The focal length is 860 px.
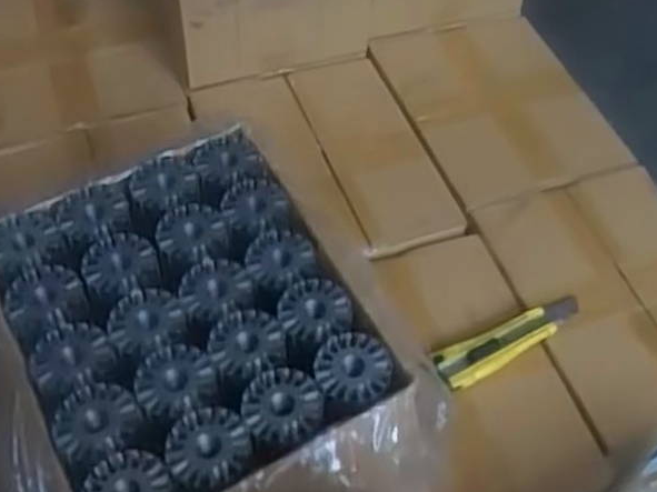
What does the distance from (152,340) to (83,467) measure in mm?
92

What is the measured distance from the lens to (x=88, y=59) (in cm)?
104.8

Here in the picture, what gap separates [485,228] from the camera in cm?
87.6

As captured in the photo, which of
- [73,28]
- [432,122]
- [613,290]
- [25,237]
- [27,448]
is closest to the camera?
[27,448]

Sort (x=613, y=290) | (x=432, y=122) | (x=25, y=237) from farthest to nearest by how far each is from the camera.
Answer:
(x=432, y=122) > (x=613, y=290) > (x=25, y=237)

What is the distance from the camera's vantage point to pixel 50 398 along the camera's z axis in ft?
1.92

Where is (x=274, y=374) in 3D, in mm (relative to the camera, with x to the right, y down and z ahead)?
(-36, 86, 591)

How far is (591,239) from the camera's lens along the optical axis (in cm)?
87.2

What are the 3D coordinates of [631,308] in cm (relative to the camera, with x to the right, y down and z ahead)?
(29.5, 6.1, 82.4)

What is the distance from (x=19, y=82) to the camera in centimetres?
103.7

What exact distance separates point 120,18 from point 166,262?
48.7 cm

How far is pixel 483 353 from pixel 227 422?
285 mm

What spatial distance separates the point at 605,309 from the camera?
0.82 metres

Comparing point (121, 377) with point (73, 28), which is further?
point (73, 28)

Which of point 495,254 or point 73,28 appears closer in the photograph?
point 495,254

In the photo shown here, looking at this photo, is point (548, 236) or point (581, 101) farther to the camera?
point (581, 101)

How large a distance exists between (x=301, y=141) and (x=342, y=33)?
179 mm

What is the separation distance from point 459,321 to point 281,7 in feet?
1.30

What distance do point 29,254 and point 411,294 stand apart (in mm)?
348

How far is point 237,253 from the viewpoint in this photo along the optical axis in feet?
2.14

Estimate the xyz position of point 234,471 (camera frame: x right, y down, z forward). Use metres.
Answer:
(-0.058, 0.139, 0.554)

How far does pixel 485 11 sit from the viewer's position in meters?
1.06

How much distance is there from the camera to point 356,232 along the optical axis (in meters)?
0.86
